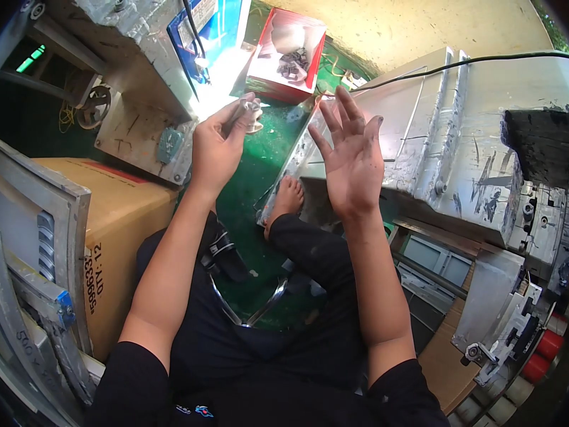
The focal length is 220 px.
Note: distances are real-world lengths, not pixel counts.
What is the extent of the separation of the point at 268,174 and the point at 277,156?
0.281 ft

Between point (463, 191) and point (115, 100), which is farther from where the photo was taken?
point (115, 100)

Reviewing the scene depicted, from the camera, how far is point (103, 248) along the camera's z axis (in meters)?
0.254

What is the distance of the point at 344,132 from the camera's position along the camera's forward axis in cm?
27.9

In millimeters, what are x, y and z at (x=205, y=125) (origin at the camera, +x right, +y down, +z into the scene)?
(-99, -112, 248)

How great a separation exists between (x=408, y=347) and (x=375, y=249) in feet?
0.646

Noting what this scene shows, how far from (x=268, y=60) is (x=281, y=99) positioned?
173 millimetres

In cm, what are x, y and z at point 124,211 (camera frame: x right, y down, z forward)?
(-30.7, -0.5, 33.9)

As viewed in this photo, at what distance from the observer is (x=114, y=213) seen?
0.303m

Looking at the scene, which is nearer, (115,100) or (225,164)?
(225,164)

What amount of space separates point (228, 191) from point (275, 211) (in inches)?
9.30

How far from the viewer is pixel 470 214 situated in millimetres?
201

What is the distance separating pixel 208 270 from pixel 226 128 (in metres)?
0.697

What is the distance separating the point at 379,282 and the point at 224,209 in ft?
2.283

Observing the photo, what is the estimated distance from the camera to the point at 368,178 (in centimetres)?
22.9

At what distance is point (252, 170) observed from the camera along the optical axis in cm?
85.2

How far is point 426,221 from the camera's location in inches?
14.02

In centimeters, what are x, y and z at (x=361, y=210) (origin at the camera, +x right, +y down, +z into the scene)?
(9.2, -0.4, 25.2)

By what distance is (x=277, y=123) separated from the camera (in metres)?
0.844

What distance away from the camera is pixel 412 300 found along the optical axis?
2.040ft
